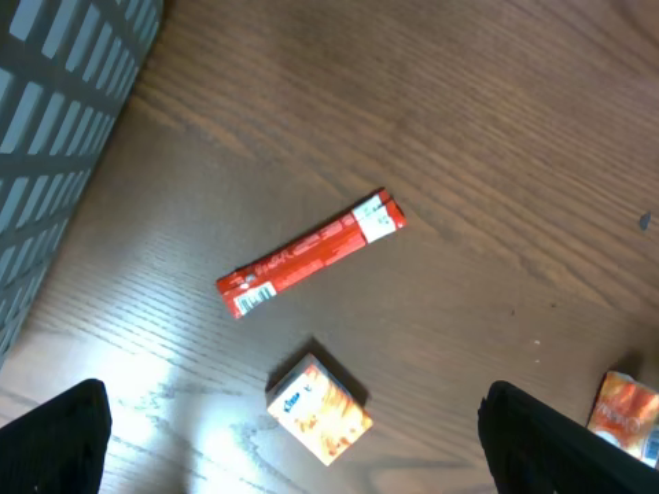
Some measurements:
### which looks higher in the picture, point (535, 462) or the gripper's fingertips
The gripper's fingertips.

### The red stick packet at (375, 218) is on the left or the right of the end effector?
Right.

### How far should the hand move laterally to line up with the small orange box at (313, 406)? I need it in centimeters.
1.8 cm right.

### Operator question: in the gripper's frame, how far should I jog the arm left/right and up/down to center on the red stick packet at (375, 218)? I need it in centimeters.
6.8 cm right, then 6.5 cm down.

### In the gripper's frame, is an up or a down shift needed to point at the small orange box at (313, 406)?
Down.

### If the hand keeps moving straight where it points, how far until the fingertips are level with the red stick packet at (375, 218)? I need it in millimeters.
261 mm.

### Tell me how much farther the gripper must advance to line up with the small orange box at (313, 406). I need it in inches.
7.6 in.

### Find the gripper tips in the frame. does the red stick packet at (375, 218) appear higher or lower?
Higher.

